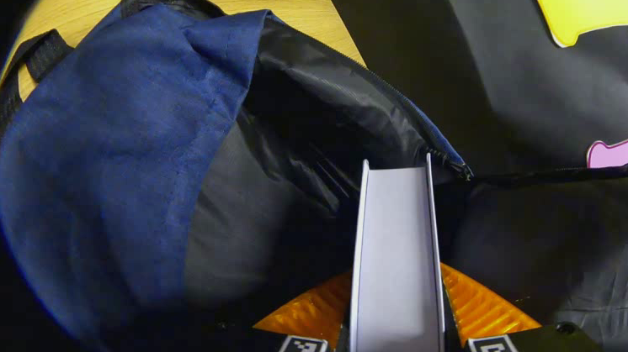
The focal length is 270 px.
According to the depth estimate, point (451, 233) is eighteen centimetres from the camera.
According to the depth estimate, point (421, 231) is eleven centimetres from the camera.
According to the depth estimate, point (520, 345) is five centimetres from the camera.
